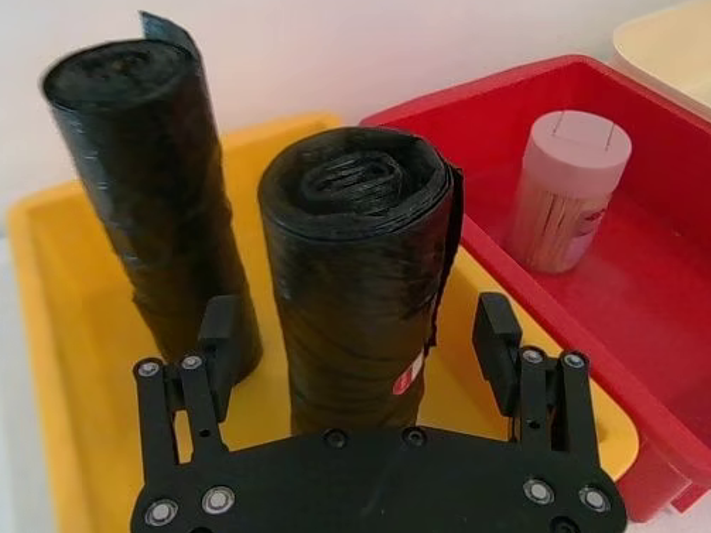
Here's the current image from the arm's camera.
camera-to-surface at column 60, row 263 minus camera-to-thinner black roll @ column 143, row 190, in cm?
11.6
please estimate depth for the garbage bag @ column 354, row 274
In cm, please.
12.6
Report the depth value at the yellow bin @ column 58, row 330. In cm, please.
24.0
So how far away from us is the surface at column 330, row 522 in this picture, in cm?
10.2
